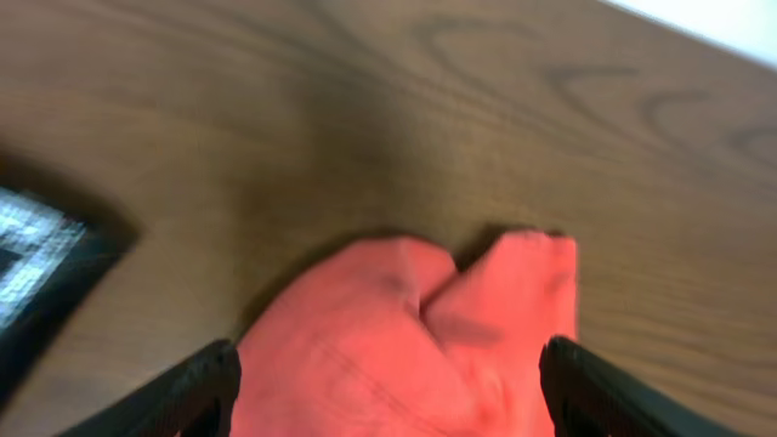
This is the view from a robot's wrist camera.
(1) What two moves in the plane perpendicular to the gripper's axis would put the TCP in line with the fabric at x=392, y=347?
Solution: 2 millimetres right / 78 millimetres down
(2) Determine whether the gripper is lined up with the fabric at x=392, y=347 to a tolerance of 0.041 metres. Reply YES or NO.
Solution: NO
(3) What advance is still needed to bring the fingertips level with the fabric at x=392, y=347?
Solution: about 84 millimetres
